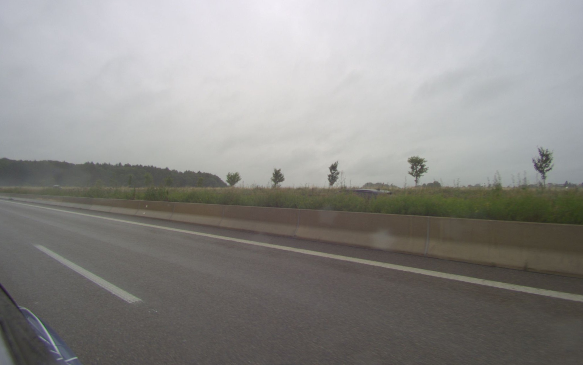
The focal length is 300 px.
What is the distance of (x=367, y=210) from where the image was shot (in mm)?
7583

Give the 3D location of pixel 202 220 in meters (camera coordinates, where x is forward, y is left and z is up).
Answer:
(11.44, 3.21, -1.44)

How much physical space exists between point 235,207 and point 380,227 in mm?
5345

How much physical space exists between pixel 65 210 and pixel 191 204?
14368 mm

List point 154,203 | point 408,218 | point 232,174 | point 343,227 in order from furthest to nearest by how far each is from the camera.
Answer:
point 232,174
point 154,203
point 343,227
point 408,218

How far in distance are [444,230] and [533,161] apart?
25019 mm

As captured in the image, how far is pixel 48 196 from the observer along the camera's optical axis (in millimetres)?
27411

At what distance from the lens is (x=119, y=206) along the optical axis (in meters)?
17.0

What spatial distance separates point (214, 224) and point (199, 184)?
48183 millimetres

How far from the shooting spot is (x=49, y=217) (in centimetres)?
1618

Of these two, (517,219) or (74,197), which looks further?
(74,197)

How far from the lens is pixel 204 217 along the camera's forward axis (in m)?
11.6

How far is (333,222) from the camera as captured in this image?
7.79 meters

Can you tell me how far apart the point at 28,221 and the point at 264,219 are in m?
12.1

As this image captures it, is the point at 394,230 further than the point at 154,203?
No

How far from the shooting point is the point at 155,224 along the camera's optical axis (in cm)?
1226

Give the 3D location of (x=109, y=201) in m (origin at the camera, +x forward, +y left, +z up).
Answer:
(18.13, 10.65, -1.17)

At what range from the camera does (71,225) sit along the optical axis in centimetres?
1205

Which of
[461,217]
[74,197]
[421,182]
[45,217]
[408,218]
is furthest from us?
[421,182]

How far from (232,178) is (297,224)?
140 ft

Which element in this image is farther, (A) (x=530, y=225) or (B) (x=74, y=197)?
(B) (x=74, y=197)

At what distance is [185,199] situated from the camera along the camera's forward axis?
13165 mm

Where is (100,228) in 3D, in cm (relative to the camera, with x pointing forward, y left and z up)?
(1123, 693, -169)
